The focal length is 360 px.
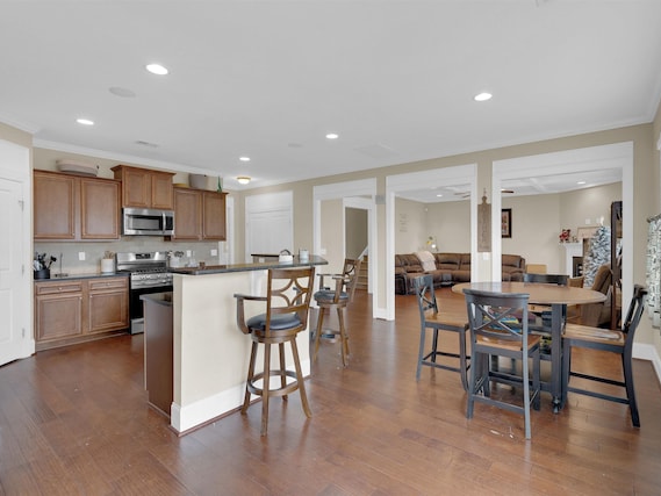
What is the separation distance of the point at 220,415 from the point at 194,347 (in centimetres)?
56

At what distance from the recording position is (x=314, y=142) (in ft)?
15.3

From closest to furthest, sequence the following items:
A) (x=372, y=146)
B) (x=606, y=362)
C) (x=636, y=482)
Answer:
(x=636, y=482) → (x=606, y=362) → (x=372, y=146)

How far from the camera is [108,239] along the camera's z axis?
5.06 metres

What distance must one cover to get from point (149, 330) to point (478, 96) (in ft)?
11.2

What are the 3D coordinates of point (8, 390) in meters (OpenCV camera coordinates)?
(-2.75, 1.22, 3.11)

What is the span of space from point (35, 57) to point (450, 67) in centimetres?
302

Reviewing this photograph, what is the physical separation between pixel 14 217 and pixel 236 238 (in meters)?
4.27

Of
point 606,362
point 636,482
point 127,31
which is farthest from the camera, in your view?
point 606,362

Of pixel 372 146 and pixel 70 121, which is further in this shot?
pixel 372 146

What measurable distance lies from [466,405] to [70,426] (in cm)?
285

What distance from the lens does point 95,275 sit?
4728mm

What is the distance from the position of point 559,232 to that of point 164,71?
9.88 metres

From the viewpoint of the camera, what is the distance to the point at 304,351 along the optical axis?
132 inches

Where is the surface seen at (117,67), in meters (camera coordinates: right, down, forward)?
(-1.61, -1.36, 2.74)

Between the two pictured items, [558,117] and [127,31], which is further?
[558,117]

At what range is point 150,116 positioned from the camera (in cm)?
377

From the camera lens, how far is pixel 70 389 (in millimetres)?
3130

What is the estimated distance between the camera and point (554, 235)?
30.9 ft

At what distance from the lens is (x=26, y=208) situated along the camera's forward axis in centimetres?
403

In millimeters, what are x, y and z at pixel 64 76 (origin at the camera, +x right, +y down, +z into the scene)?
(-2110, -1365, 2877)

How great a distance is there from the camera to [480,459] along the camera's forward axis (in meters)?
2.09

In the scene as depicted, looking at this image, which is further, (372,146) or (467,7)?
(372,146)
